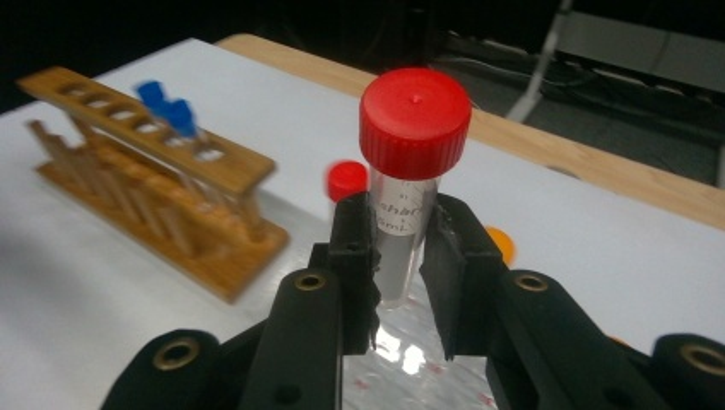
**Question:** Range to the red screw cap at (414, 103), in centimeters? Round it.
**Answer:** 6

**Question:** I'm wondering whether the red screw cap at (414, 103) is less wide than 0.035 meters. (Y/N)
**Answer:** Y

